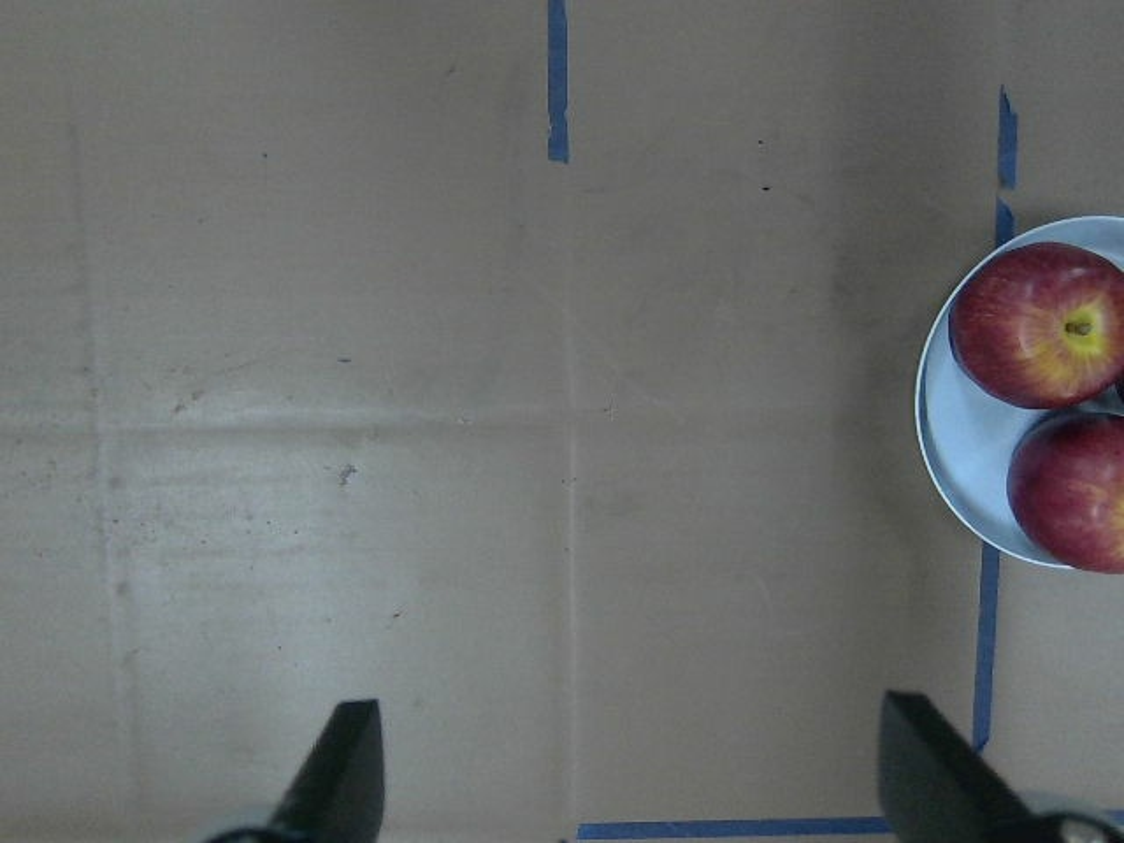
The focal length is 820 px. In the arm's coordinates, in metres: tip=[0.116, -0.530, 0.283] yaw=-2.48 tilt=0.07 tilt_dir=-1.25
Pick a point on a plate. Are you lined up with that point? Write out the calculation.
Plate: pixel (970, 431)
Spot straight below the gripper: (581, 509)
Gap right in the image ~ 0.206 m
Gap up in the image ~ 0.038 m
Image right, in the arm's axes = (cos(yaw), sin(yaw)) = (cos(-2.48), sin(-2.48)) = (-0.789, -0.614)
Image up, in the arm's axes = (-sin(yaw), cos(yaw)) = (0.614, -0.789)
Move = gap right * image right + gap up * image up = 0.206 * (-0.789, -0.614) + 0.038 * (0.614, -0.789) = (-0.139, -0.156) m
Goal = tip + move = (0.116, -0.530) + (-0.139, -0.156) = (-0.023, -0.686) m
Distance to move = sqrt((-0.139)**2 + (-0.156)**2) = 0.209 m
Lined up (within 0.02 m)? 0.209 >= 0.02, so no
